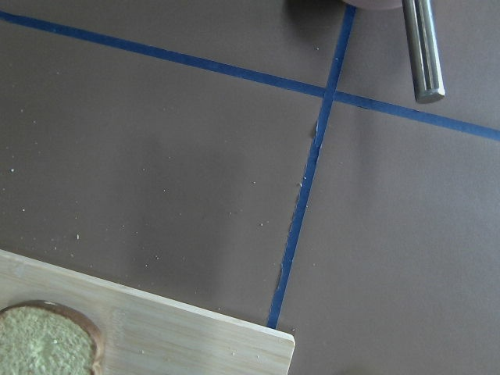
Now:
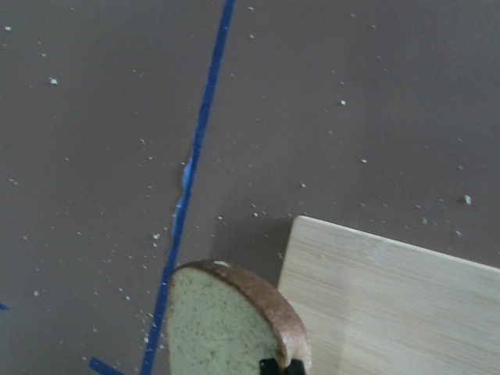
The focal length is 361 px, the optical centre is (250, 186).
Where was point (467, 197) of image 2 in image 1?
[77, 235]
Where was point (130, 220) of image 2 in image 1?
out of view
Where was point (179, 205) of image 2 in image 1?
out of view
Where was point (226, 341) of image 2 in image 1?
out of view
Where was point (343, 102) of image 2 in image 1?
[12, 168]
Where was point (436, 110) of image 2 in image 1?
[65, 181]
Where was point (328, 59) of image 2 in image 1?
[3, 137]
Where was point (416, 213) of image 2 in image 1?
[50, 244]
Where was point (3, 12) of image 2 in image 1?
out of view
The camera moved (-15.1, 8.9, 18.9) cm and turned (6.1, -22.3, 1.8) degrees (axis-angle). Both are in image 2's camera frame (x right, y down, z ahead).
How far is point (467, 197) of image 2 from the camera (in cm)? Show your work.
In image 1: (77, 235)
Lens distortion: small
With the camera's turn undone = (77, 235) rotated by (-6.1, 22.3, -1.8) degrees = (230, 271)
Disparity in x = 230 - 467 = -237 px
Pixels from centre = 230 - 250 = -20 px
Depth = (focal length * move right - pixels from centre * move ahead) / disparity = (361 * (-15.1) - (-20) * 18.9) / (-237) = (-5451.1 - (-378)) / (-237) = -5073.1 / (-237) = 21.4 cm
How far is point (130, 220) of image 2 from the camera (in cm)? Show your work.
In image 1: out of view, so can't triangulate
Depth by eye: about 31.4 cm
